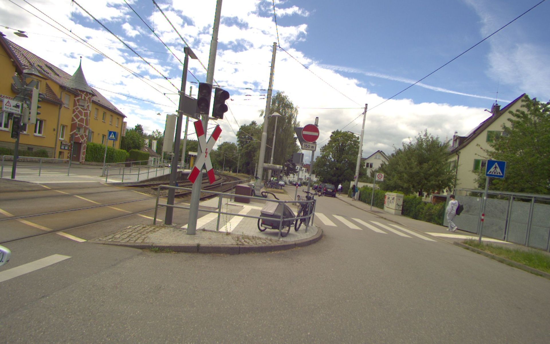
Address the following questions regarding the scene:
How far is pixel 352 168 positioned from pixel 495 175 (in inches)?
2221

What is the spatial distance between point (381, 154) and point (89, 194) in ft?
218

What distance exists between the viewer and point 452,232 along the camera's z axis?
14.4 metres

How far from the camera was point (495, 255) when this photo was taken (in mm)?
9136

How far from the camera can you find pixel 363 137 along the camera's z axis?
34.5 m

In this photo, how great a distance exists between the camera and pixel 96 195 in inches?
418

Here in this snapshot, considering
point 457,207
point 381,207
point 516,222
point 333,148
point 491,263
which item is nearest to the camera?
point 491,263

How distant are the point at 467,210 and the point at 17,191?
19.9 m

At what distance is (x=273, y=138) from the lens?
44.8 m

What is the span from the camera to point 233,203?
13464mm

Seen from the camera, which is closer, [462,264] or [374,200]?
[462,264]

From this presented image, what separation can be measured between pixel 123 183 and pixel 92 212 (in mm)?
11193

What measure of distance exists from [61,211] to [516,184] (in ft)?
76.7

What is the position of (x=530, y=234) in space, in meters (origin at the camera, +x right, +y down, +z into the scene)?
(10.98, 2.28, 12.20)

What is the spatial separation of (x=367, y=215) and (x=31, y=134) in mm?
31114

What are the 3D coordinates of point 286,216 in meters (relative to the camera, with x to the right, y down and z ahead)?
(0.27, 0.94, 7.44)

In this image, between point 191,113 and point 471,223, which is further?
point 471,223

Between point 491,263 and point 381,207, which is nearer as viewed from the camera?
point 491,263

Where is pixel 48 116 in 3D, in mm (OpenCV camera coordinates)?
(-22838, -6121, 28404)

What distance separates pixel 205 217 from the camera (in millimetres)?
8549

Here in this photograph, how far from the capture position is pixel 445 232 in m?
14.3

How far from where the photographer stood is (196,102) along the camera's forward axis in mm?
7402

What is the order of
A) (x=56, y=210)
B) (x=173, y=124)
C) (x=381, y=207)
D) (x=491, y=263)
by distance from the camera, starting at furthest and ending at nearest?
(x=381, y=207) > (x=491, y=263) > (x=56, y=210) > (x=173, y=124)
